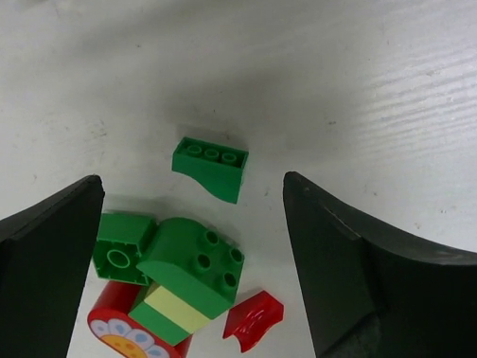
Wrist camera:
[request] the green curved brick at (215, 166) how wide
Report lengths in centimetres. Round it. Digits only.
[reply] 2
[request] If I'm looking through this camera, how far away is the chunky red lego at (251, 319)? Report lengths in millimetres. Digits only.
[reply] 211
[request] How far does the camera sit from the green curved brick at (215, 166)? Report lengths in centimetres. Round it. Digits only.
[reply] 16
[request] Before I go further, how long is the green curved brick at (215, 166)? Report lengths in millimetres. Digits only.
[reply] 32
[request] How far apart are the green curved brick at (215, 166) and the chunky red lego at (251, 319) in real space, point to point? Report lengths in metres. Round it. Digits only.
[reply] 0.11
